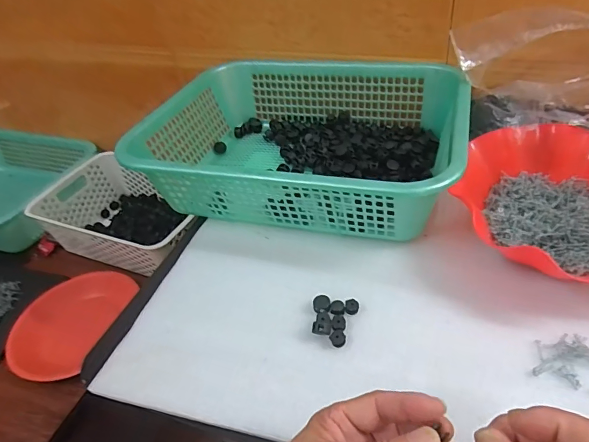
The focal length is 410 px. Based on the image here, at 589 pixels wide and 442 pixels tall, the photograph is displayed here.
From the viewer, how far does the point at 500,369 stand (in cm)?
33.0

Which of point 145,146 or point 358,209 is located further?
point 145,146

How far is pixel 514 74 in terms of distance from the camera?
0.523 meters

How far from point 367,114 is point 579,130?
0.287m

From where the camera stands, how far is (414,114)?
592 millimetres

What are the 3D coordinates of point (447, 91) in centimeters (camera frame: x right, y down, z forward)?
(21.1, -17.7, 54.3)

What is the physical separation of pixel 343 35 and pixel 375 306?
1.322ft

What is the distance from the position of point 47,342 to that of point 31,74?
97.4cm

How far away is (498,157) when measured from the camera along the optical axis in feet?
1.520

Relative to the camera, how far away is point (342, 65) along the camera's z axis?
0.602m

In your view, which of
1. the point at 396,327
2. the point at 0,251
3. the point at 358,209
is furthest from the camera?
the point at 0,251

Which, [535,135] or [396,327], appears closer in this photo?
[396,327]

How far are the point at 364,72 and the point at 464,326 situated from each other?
39.4 centimetres

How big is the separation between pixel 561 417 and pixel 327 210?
0.286 meters

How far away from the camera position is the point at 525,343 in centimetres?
34.0

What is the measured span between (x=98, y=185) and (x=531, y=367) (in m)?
0.859

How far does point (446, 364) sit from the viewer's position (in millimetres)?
341

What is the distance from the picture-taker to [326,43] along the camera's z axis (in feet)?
1.991

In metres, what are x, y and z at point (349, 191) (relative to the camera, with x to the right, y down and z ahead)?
(0.055, -0.029, 0.400)

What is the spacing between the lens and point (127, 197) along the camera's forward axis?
94.7 centimetres

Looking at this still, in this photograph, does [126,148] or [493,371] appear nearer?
[493,371]

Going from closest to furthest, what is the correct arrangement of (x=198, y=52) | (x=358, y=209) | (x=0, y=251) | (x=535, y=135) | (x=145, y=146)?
(x=358, y=209) < (x=535, y=135) < (x=145, y=146) < (x=198, y=52) < (x=0, y=251)

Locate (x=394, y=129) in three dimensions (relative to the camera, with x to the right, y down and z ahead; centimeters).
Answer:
(15.1, -13.8, 60.2)
